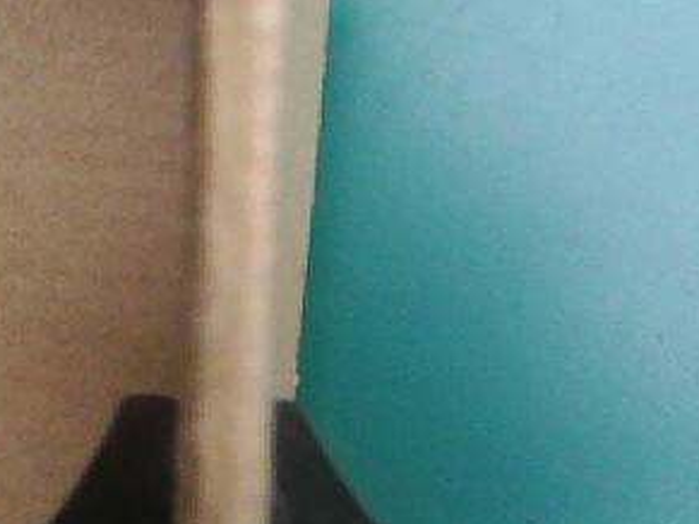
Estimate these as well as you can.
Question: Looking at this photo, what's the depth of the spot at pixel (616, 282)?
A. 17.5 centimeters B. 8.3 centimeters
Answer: A

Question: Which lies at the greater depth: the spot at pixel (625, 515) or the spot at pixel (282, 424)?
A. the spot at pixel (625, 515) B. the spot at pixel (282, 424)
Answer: A

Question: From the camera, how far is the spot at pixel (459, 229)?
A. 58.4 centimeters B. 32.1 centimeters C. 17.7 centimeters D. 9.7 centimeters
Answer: C

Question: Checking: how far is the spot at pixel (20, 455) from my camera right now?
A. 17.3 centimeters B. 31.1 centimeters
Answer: A

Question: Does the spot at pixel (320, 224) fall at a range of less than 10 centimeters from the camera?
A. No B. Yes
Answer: A

